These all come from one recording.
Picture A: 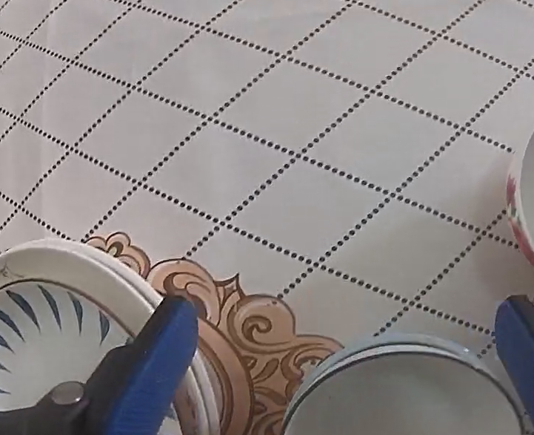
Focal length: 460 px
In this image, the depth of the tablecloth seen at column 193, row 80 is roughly 28.0 cm.
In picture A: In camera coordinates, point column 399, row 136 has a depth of 25.8 cm.
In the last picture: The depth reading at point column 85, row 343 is 25.5 cm.
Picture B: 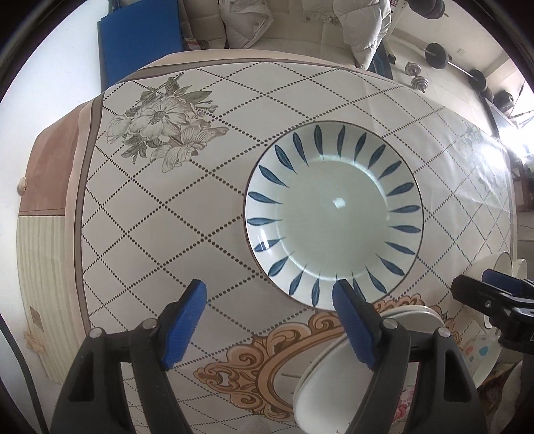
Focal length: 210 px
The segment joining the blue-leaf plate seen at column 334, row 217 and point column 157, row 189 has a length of 18.4 cm.
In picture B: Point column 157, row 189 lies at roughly 19.4 cm from the camera.
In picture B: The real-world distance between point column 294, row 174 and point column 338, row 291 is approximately 12.2 cm.
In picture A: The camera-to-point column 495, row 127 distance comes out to 24.9 cm.
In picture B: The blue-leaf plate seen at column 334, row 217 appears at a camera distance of 18.9 cm.
